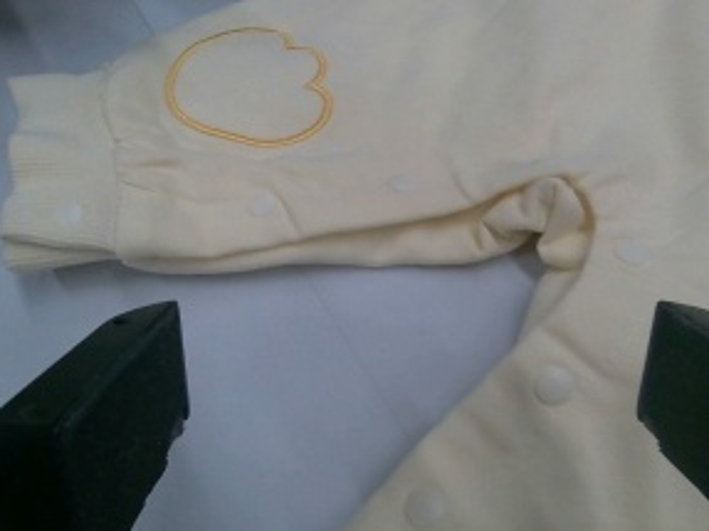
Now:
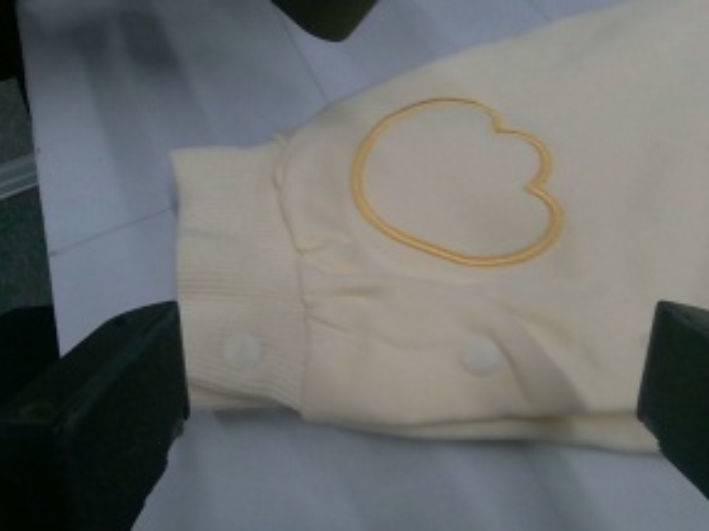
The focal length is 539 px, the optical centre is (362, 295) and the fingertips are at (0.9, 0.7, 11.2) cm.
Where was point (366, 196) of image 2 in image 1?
[177, 100]
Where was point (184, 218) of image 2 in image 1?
[19, 125]
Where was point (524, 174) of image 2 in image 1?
[306, 76]
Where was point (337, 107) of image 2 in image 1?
[153, 38]
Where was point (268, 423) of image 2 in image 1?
[98, 277]
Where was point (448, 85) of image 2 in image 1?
[248, 18]
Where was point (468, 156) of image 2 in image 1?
[261, 67]
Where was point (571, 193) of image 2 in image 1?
[342, 86]
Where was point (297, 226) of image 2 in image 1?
[115, 123]
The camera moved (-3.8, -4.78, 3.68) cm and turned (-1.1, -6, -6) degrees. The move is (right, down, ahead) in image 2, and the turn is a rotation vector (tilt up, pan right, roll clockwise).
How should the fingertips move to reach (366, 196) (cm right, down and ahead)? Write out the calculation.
Match in image 1: (177, 100)
Lens distortion: small
Corrected for the turn = (177, 100) rotated by (1.1, 6, 6) degrees = (258, 79)
Parallax in y = 79 - 196 = -117 px
Pixels from centre = 79 - 295 = -216 px
Depth = (focal length × move down - pixels from centre × move ahead) / parallax = (539 × (-4.78) - (-216) × 3.68) / (-117) = (-2576.42 - (-794.88)) / (-117) = -1781.54 / (-117) = 15.2 cm
Right of the camera = (x - centre x) × depth / focal length = (366 - 362) × 15.2 / 539 = 0.1 cm
Down from the camera = (y - centre y) × depth / focal length = (196 - 295) × 15.2 / 539 = -2.8 cm
From the fingertips = (right, down, depth) - fingertips = (0.1, -2.8, 15.2) - (0.9, 0.7, 11.2) = (-0.8, -3.5, 4.0) cm
Between the fingers? no
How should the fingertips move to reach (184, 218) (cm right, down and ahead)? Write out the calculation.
Match in image 1: (19, 125)
Lens distortion: small
Corrected for the turn = (19, 125) rotated by (1.1, 6, 6) degrees = (110, 93)
Parallax in y = 93 - 218 = -125 px
Pixels from centre = 93 - 295 = -202 px
Depth = (focal length × move down - pixels from centre × move ahead) / parallax = (539 × (-4.78) - (-202) × 3.68) / (-125) = (-2576.42 - (-743.36)) / (-125) = -1833.06 / (-125) = 14.7 cm
Right of the camera = (x - centre x) × depth / focal length = (184 - 362) × 14.7 / 539 = -4.9 cm
Down from the camera = (y - centre y) × depth / focal length = (218 - 295) × 14.7 / 539 = -2.1 cm
From the fingertips = (right, down, depth) - fingertips = (-4.9, -2.1, 14.7) - (0.9, 0.7, 11.2) = (-5.8, -2.8, 3.5) cm
Between the fingers? no
